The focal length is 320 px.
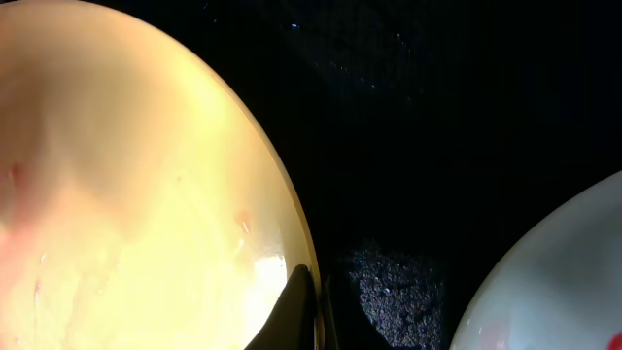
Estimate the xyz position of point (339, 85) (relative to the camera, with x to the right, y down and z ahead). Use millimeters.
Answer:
(11, -31, 111)

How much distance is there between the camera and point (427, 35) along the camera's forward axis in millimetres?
107

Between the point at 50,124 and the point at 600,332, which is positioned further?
the point at 50,124

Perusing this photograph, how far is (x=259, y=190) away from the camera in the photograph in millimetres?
106

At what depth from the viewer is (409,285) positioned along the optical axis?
0.365ft

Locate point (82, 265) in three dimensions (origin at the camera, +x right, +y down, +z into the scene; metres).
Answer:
(-0.089, 0.036, 0.122)

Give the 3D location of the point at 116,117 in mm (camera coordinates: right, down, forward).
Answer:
(-72, -21, 117)

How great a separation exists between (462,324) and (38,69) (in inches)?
6.97

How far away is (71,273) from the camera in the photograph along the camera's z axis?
12.3 cm

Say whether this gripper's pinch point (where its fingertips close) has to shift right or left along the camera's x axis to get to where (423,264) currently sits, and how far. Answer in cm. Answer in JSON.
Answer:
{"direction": "right", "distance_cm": 4.1}

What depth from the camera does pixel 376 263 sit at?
0.113m

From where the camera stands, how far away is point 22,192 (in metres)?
0.127

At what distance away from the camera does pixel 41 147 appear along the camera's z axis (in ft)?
0.407

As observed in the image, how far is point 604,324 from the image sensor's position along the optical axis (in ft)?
0.320

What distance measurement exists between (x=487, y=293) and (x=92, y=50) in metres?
0.160

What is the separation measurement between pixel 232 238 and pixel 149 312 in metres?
0.046

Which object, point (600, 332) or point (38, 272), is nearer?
point (600, 332)

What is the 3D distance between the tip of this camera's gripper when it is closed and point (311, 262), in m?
0.008

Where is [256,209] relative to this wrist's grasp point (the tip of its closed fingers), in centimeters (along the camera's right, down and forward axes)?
(-1.7, -2.3, 1.2)

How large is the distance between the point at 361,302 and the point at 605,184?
86 millimetres

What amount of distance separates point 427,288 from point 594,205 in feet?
0.188

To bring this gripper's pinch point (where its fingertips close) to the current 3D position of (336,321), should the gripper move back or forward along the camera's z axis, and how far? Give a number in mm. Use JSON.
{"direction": "back", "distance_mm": 31}

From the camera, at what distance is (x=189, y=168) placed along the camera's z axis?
4.43 inches

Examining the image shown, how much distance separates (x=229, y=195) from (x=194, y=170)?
1.6 cm
